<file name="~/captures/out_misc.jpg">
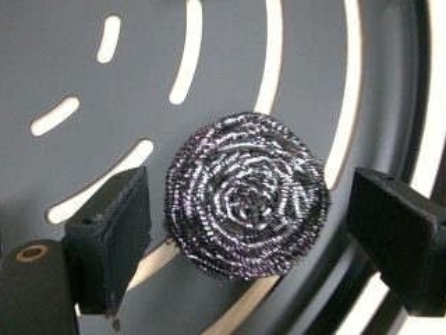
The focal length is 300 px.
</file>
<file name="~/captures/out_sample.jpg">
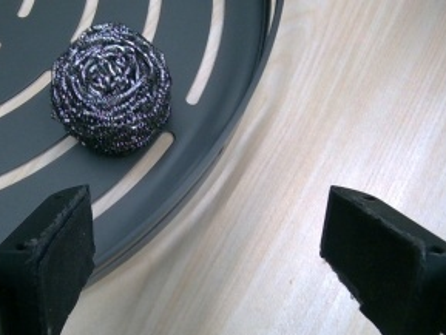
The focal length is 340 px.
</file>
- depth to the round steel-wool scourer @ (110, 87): 14.9 centimetres.
